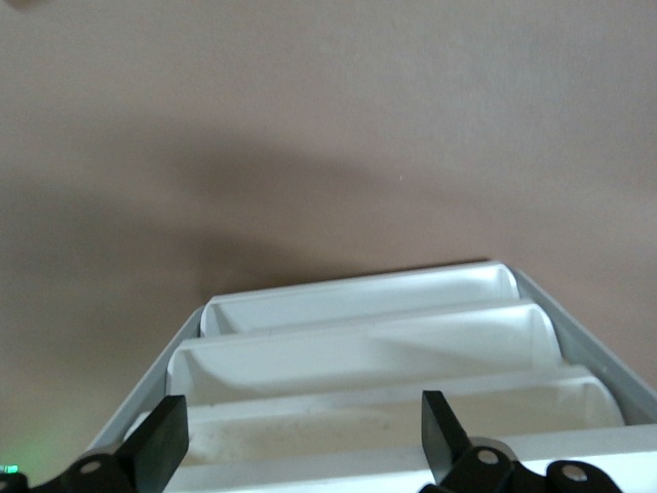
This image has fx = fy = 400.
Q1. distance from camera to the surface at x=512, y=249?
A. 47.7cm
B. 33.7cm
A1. B

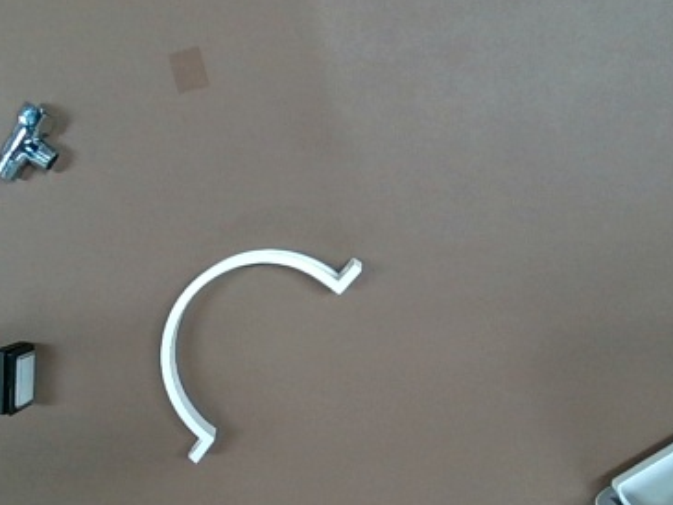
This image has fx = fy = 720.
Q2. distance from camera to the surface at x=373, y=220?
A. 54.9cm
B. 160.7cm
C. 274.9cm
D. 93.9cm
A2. A

